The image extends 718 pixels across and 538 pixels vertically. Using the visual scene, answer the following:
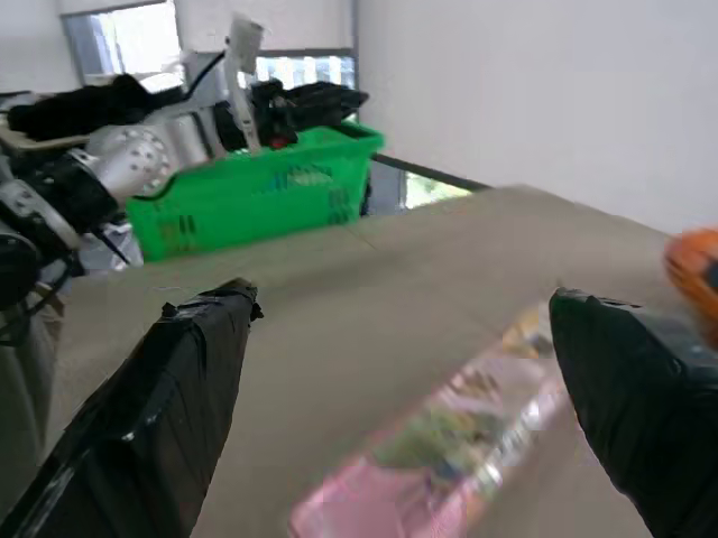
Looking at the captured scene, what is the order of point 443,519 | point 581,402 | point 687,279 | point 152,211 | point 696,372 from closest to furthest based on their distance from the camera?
point 696,372 < point 581,402 < point 443,519 < point 687,279 < point 152,211

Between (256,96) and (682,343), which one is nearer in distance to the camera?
(682,343)

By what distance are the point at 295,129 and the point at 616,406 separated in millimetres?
405

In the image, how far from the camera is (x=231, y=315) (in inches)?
3.42

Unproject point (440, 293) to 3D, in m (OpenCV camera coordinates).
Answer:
(0.092, 0.026, 0.474)

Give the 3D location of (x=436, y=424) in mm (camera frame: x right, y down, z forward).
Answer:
(47, 88, 249)

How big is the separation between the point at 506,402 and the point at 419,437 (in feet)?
0.198

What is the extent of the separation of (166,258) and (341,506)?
0.479 meters

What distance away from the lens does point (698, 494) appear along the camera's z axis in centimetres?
6.0

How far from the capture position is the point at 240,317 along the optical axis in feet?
0.303

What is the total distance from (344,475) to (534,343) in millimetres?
162

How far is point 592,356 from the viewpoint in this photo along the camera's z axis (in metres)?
0.081

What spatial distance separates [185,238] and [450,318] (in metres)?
0.372

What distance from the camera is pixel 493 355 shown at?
29.4cm

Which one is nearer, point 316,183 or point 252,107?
point 252,107

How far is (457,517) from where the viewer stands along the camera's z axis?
20.7 cm

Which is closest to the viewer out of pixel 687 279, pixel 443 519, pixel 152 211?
pixel 443 519

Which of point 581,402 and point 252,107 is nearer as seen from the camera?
point 581,402

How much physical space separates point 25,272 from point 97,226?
6.6 cm

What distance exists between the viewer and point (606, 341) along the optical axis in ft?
0.251

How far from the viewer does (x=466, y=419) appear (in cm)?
25.2

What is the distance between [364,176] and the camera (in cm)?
69.8

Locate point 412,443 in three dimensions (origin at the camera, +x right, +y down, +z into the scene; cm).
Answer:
(3.1, 9.4, 23.8)
